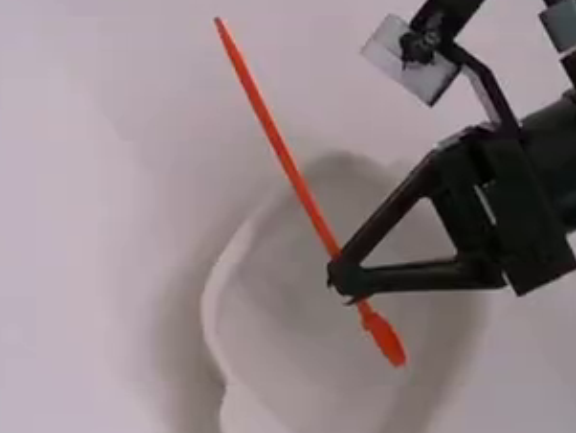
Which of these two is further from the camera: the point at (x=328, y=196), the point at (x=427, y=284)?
point at (x=328, y=196)
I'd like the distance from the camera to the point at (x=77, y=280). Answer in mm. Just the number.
373
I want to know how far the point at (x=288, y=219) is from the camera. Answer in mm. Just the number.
451
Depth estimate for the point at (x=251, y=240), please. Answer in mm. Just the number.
399
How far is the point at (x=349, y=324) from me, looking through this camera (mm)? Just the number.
442
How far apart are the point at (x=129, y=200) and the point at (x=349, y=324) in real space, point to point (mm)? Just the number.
146
